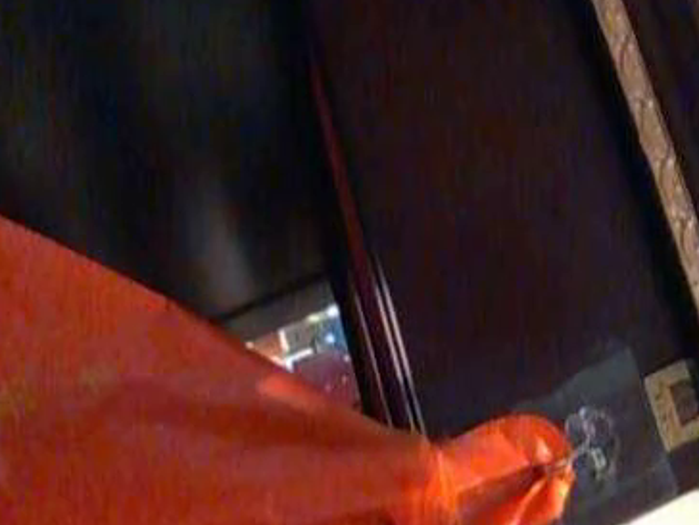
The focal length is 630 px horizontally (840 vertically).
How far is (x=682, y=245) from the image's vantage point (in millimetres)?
271

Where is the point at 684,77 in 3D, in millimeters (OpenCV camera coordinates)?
(157, -65, 286)

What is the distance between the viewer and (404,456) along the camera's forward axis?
9.28 inches

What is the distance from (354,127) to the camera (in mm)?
305

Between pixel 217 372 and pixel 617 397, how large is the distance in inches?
6.81

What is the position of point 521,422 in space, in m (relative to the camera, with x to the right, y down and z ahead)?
(0.070, 0.049, 0.245)

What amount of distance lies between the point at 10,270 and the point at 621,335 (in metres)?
0.258

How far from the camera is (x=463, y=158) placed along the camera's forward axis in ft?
0.978

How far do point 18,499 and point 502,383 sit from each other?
0.638 ft

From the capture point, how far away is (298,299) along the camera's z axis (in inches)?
51.60

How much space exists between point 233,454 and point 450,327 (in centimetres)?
10.5

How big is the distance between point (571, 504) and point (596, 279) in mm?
78

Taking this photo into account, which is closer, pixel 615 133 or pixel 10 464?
pixel 10 464

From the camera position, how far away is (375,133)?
0.996 feet

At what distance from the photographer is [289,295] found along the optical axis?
1.283m

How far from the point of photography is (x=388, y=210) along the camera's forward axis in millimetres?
294

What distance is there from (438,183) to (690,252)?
0.116 metres

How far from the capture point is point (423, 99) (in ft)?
1.005

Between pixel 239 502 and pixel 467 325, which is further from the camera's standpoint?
pixel 467 325

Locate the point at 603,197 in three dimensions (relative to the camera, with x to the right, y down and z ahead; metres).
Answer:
(0.120, -0.023, 0.289)
